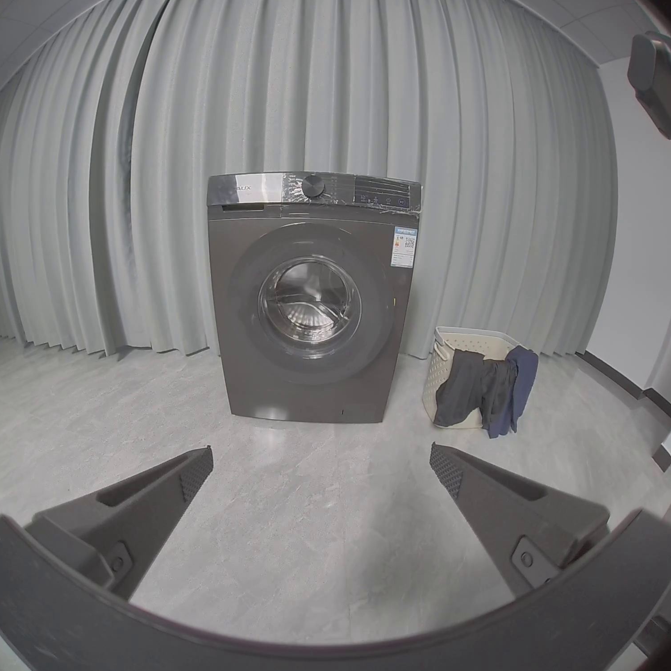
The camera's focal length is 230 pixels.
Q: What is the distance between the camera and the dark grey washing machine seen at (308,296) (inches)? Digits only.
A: 25.9
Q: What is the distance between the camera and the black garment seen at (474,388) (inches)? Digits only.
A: 26.6
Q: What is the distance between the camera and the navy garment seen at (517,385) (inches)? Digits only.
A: 26.0
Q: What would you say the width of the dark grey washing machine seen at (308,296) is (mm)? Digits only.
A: 575
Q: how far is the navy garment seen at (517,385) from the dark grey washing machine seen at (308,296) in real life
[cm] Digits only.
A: 79.7
